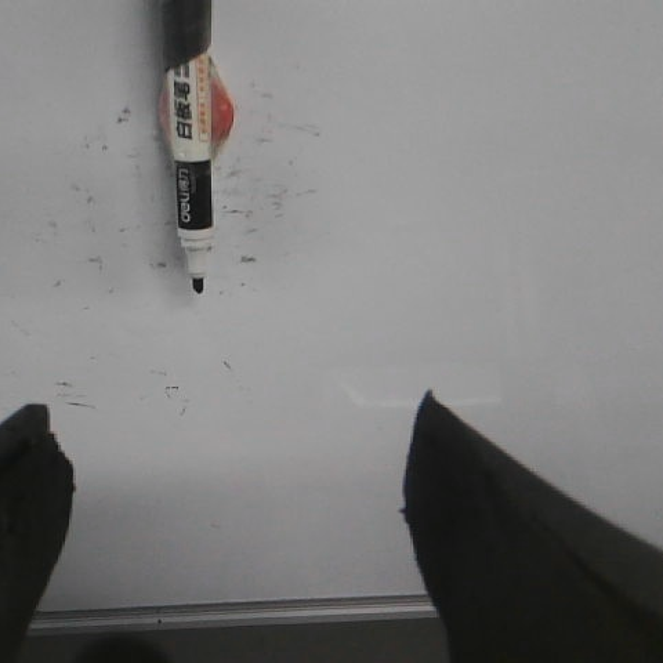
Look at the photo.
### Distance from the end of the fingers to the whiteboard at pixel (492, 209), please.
8.7 inches

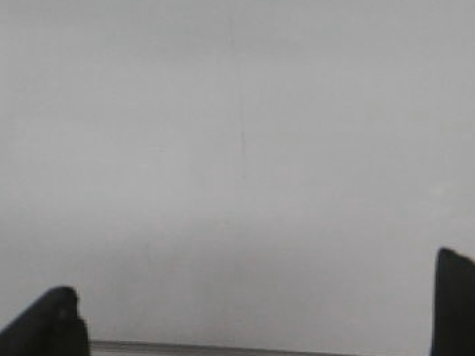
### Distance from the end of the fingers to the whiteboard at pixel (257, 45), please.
7.4 inches

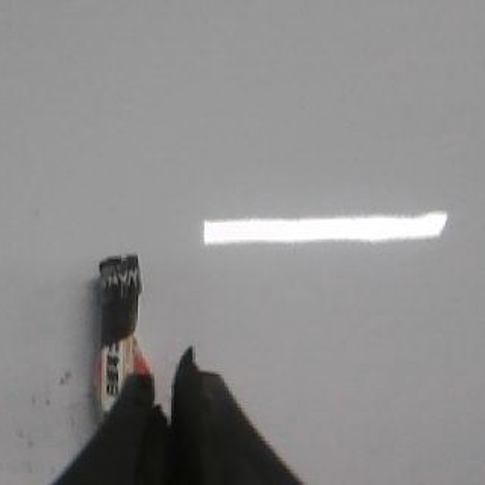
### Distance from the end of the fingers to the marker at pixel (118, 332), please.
10.1 inches

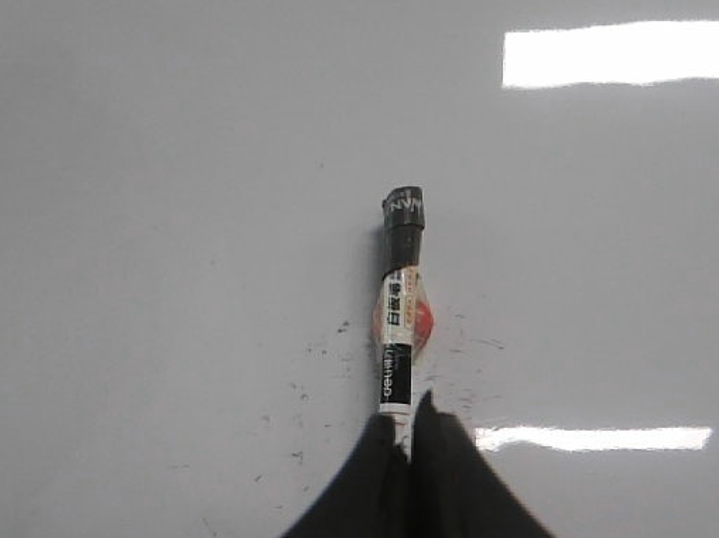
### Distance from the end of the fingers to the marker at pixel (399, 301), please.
8.4 inches

